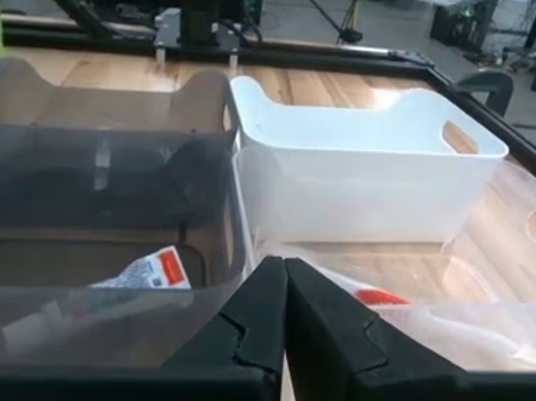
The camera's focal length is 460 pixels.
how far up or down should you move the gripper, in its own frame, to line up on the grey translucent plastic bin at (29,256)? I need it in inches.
3.5 inches down
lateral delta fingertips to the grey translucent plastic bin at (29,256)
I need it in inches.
6.1 inches left
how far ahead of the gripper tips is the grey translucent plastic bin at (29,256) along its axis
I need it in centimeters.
17.6 centimeters
